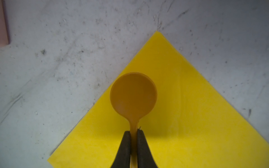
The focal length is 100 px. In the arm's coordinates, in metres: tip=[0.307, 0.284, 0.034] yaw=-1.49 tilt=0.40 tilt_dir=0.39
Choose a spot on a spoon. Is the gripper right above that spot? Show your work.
Spoon: pixel (133, 93)
Spot straight below the gripper: (133, 126)
Error right in the image ≈ 0.002 m
Error up in the image ≈ 0.042 m
Image right, in the arm's axes = (cos(yaw), sin(yaw)) = (cos(-1.49), sin(-1.49)) = (0.081, -0.997)
Image up, in the arm's axes = (-sin(yaw), cos(yaw)) = (0.997, 0.081)
Move = error right × image right + error up × image up = 0.002 × (0.081, -0.997) + 0.042 × (0.997, 0.081) = (0.042, 0.001) m
Target = tip + move = (0.307, 0.284) + (0.042, 0.001) = (0.349, 0.285) m
Distance to move = √(0.042² + 0.001²) = 0.042 m
Lined up (within 0.02 m)? 0.042 ≥ 0.02, so no
